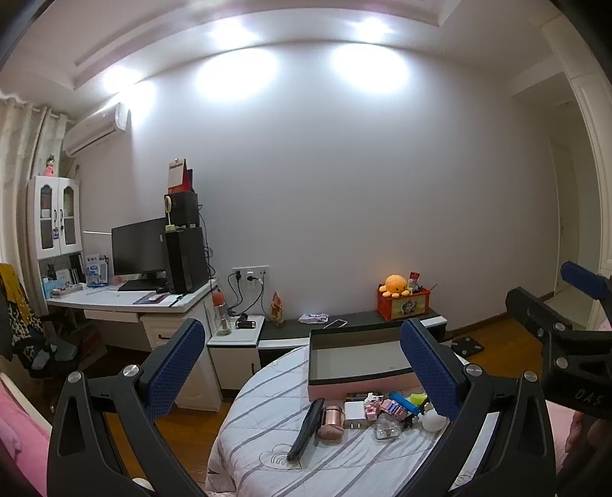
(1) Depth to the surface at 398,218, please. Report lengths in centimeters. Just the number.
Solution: 152.7
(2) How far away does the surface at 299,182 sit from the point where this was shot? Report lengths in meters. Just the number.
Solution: 1.486
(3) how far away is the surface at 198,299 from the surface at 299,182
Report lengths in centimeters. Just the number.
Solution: 94.4
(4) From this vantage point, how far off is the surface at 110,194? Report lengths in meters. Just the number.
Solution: 1.465
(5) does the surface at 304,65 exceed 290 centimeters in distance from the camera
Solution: No.
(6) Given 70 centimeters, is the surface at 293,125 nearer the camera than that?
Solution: No.
